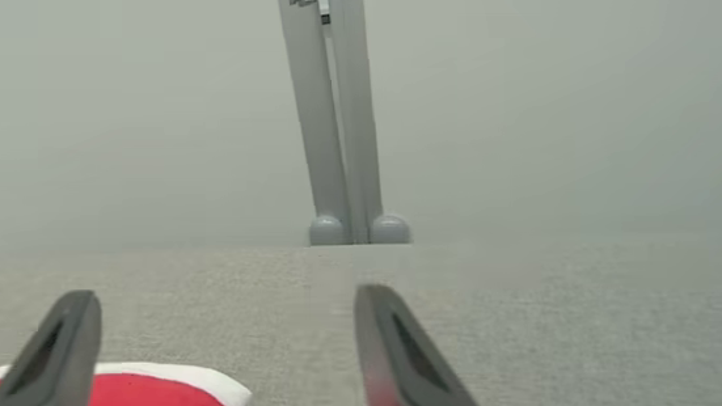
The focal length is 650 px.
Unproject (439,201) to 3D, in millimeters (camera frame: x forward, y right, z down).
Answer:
(701, 78, -1)

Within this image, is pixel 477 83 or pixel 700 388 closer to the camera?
pixel 700 388

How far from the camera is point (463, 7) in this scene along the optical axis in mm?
611

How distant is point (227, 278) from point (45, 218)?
52.6 cm

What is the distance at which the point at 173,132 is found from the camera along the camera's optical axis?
71.3 cm

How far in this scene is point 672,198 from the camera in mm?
665

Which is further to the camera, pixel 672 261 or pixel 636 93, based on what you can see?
pixel 636 93

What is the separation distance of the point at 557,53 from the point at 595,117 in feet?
0.226

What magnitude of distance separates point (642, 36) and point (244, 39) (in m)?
0.347

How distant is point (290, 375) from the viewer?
0.966 feet

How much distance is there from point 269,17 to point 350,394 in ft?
1.499

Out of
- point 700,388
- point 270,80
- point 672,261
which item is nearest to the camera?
point 700,388

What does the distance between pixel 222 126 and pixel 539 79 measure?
31.2 centimetres

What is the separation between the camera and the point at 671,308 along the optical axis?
1.060 feet

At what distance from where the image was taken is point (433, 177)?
0.690 meters

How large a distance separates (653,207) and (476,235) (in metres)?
0.156

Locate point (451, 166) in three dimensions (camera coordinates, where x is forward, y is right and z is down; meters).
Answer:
(0.681, 0.087, -0.034)

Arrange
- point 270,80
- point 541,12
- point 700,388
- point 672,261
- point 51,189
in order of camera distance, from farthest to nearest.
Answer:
point 51,189
point 270,80
point 541,12
point 672,261
point 700,388

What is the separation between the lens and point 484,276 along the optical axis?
0.364m

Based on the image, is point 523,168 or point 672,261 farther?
point 523,168

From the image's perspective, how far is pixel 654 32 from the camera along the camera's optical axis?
23.69 inches

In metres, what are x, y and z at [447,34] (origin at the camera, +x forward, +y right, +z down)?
(0.623, 0.074, -0.150)

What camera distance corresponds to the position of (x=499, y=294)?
1.143 feet
